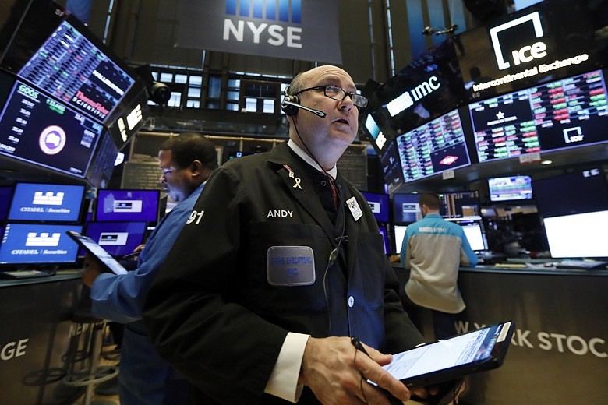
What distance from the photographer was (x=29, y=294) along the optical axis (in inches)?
74.9

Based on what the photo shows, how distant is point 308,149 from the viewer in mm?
1050

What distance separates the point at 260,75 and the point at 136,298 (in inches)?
418

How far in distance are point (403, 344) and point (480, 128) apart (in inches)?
131

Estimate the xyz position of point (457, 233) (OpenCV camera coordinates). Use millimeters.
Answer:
(1458, 292, 2871)

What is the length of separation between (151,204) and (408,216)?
10.9ft

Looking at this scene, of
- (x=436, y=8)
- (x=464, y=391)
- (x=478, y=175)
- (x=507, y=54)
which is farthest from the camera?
(x=436, y=8)

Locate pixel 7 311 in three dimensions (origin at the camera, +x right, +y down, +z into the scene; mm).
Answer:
(-1705, 625, 1743)

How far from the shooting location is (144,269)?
120 cm

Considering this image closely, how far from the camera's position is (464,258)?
2.85m

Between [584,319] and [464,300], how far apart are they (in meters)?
0.81

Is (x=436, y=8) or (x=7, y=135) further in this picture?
(x=436, y=8)

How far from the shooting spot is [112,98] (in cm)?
354

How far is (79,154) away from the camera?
333 centimetres

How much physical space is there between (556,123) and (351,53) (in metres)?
8.39

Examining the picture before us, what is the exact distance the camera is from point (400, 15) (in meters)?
9.88

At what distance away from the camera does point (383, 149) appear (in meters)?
4.89

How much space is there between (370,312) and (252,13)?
3646 mm

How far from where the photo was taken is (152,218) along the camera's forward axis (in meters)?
3.66

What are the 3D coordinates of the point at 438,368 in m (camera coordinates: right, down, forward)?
(0.22, 0.27, 0.50)

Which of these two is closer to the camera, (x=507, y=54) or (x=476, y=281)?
(x=476, y=281)

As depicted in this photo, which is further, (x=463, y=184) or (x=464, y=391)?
(x=463, y=184)

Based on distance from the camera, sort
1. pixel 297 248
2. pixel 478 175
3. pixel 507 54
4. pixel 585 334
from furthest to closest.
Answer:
pixel 478 175
pixel 507 54
pixel 585 334
pixel 297 248
